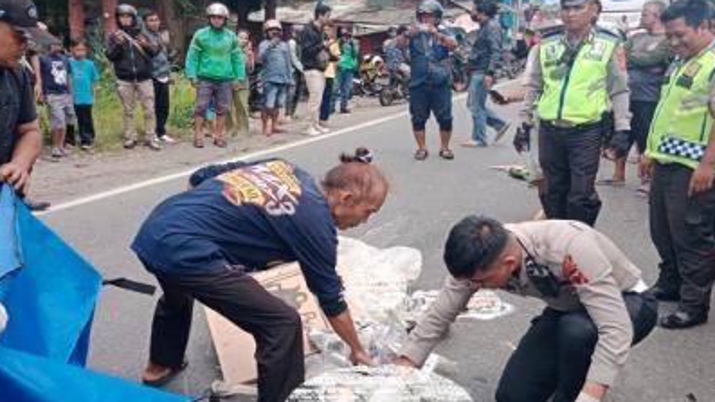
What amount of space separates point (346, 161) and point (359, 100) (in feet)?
45.0

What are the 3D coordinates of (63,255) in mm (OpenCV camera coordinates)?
(-885, 162, 2411)

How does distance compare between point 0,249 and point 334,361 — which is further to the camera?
point 334,361

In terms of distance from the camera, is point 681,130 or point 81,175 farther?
point 81,175

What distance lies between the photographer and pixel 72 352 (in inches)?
86.8

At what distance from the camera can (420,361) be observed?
3016mm

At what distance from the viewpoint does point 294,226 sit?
104 inches

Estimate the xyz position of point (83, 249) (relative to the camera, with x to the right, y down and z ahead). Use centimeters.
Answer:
(-176, 31, 513)

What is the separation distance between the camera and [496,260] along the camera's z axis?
8.45 ft

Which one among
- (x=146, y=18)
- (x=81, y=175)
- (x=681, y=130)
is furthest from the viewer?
(x=146, y=18)

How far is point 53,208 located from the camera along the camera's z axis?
6117 millimetres

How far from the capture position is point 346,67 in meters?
13.7

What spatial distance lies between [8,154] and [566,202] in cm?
327

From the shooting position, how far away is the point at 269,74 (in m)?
10.1

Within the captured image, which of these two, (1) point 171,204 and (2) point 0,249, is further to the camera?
(1) point 171,204

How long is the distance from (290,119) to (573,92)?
7853 millimetres

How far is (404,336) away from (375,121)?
343 inches

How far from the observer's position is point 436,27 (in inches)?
341

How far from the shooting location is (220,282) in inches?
104

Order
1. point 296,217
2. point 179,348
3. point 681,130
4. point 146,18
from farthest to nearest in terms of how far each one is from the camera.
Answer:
point 146,18 > point 681,130 > point 179,348 > point 296,217

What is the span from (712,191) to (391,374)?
2.04 m

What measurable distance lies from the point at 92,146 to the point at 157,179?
6.59 ft

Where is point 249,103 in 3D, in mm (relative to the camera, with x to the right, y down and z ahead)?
(-1707, -1539, 12457)
